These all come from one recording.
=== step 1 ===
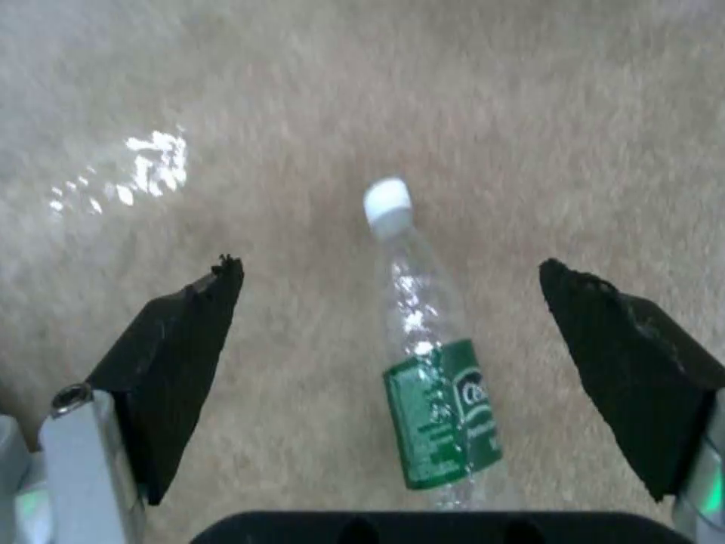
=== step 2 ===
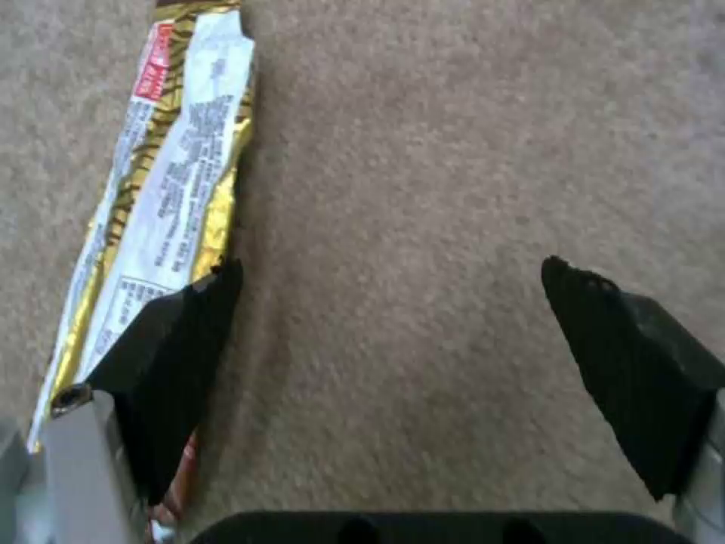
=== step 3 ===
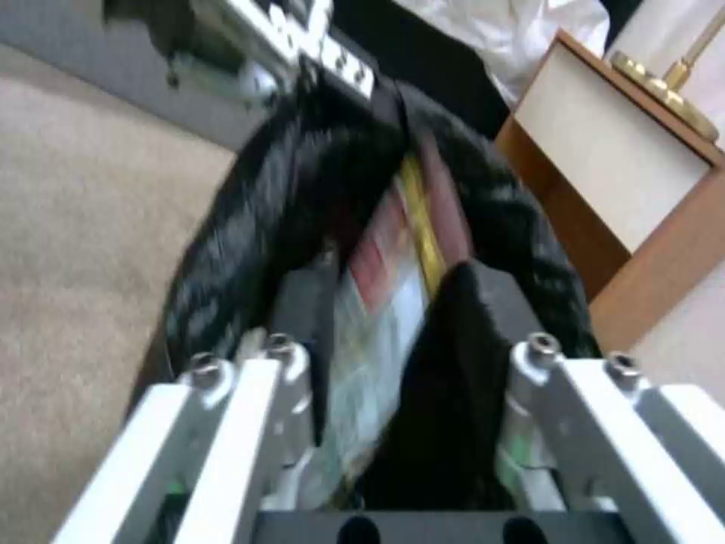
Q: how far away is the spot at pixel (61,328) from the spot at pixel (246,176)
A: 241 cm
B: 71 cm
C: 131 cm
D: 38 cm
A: D
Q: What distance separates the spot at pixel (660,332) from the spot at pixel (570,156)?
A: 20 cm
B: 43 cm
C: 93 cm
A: B
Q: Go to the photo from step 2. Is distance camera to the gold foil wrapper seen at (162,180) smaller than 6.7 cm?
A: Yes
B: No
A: B
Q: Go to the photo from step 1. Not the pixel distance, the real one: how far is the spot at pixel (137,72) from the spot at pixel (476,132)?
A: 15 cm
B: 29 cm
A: B
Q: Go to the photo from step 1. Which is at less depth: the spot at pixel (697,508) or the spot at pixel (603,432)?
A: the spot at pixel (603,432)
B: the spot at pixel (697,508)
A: B
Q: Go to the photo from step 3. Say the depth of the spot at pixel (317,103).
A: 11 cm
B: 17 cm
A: B
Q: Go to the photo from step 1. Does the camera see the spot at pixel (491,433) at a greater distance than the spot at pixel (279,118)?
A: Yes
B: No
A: B
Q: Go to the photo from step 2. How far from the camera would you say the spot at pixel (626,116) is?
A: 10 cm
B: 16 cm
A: B
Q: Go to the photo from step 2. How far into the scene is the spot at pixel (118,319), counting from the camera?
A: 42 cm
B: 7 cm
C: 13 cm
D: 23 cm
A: C
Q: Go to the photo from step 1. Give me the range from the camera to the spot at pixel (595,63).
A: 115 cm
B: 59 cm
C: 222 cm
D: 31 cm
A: D
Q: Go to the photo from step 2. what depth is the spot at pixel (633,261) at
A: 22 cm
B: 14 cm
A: B
